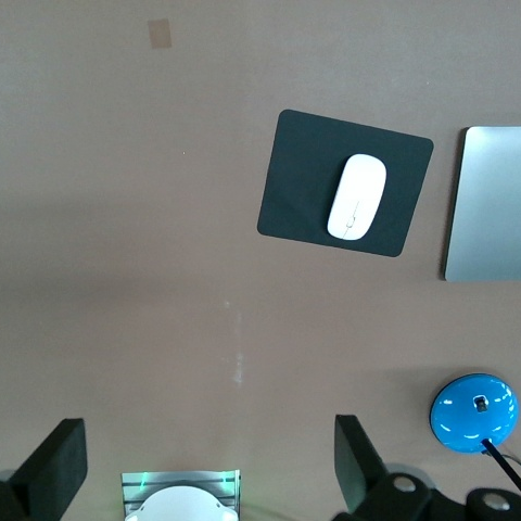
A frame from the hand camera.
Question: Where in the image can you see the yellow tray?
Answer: No yellow tray in this image.

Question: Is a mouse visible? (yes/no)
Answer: Yes.

